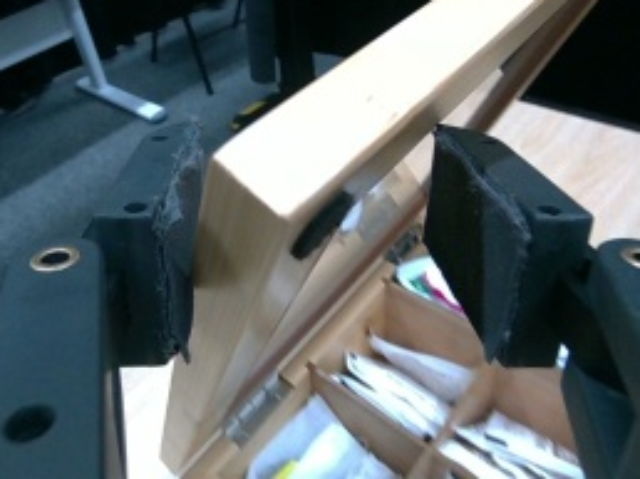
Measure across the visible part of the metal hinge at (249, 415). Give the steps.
Real span ≈ 3.5 cm
Edges: (231, 437), (280, 381)
Apparent span = √((280 - 231)² + (437 - 381)²) = 74 px
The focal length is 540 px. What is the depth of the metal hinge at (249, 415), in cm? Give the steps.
Distance from the camera = focal length · real span / apparent span = 540 · 3.5 / 74 = 25.5 cm
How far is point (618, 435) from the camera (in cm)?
6.4
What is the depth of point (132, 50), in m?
2.374
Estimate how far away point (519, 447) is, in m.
0.245
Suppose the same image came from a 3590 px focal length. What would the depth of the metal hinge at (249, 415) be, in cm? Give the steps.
Distance from the camera = focal length · real span / apparent span = 3590 · 3.5 / 74 = 169.8 cm
